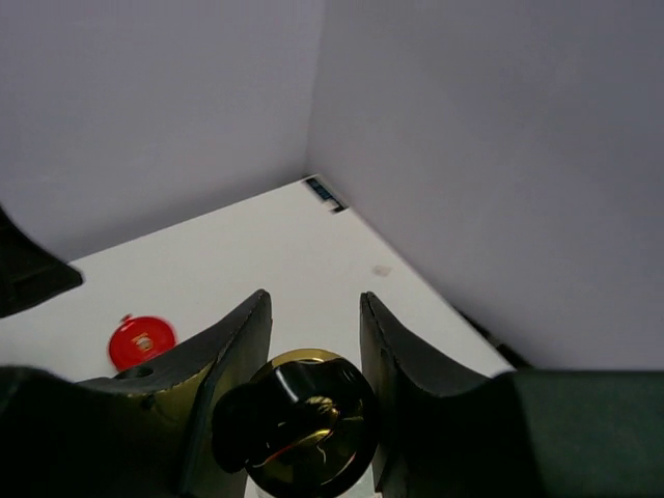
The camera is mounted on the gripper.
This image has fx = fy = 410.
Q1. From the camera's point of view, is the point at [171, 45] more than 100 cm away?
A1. No

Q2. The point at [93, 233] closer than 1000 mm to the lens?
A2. Yes

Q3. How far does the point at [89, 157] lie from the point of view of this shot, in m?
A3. ~0.572 m

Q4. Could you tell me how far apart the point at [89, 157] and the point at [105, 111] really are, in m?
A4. ~0.072 m

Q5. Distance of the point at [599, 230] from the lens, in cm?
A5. ~47.5 cm

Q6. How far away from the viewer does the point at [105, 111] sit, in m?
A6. ~0.545 m

